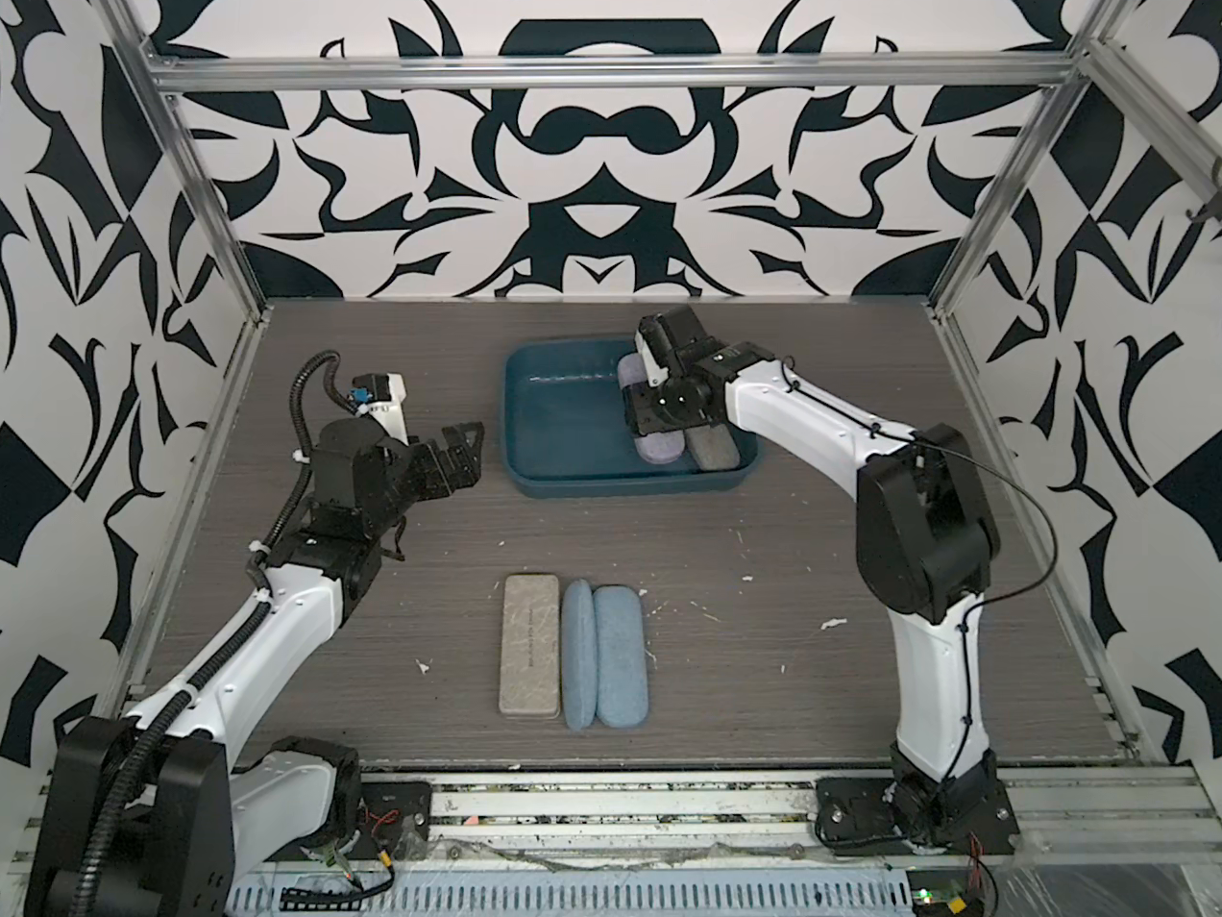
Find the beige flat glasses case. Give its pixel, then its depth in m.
(529, 645), 0.839 m
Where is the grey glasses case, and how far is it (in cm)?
(713, 447), 101.4 cm
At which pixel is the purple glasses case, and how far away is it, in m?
(656, 448), 0.950 m
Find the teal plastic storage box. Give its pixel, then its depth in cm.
(567, 432), 104.2 cm
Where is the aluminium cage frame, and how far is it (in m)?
(740, 63), 0.973 m
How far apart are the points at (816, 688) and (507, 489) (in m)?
0.45
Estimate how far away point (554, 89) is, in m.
0.99
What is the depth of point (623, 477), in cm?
98.5
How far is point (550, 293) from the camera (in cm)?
126.5
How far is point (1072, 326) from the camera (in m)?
0.98
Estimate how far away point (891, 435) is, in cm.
58.3
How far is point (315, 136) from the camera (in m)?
1.03
